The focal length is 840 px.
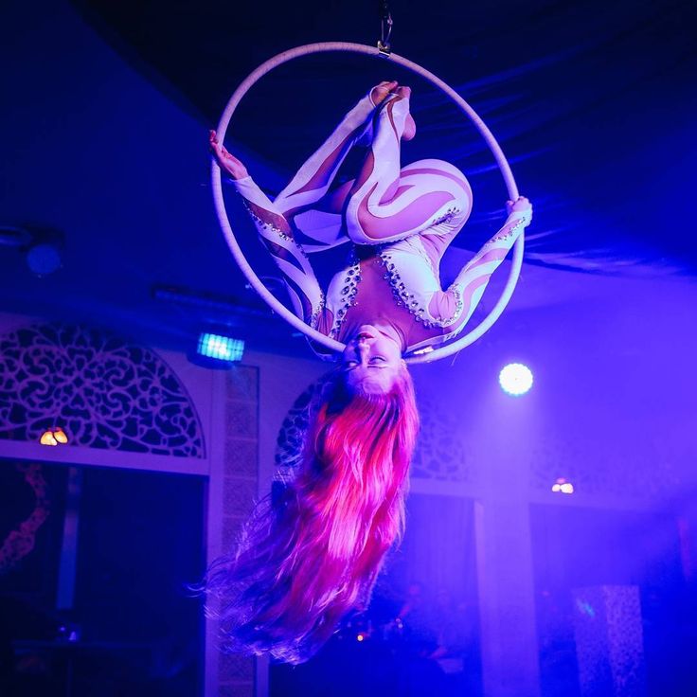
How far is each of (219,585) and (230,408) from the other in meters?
3.61

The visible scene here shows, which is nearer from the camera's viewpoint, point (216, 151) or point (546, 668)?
point (216, 151)

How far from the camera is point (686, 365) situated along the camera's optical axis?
6.80 m

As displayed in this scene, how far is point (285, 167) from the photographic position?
300cm

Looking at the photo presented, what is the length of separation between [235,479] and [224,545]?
0.44 meters

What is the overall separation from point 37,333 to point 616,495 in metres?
5.15

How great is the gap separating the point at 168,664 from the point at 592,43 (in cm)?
494

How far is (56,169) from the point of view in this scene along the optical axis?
12.6ft

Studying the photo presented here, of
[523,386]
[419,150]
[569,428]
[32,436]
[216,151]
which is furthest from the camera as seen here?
[569,428]

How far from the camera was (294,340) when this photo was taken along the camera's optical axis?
234 inches

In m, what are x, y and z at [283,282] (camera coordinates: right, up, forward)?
(-0.17, 0.18, 2.24)

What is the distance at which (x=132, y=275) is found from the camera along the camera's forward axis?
16.3 ft

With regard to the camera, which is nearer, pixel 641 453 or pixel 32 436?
pixel 32 436

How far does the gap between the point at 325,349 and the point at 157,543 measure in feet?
19.4

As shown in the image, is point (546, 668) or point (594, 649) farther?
point (546, 668)

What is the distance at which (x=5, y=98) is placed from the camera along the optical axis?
10.9ft

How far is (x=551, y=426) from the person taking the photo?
288 inches

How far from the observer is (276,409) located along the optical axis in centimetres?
595

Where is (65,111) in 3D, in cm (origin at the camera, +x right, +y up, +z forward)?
(-115, 96, 340)

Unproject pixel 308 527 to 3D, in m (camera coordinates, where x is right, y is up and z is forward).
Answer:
(-0.10, -0.44, 2.07)

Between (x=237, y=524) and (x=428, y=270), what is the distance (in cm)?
370

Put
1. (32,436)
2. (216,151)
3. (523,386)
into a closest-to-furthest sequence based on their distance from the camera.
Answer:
1. (216,151)
2. (32,436)
3. (523,386)

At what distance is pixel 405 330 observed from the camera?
221cm
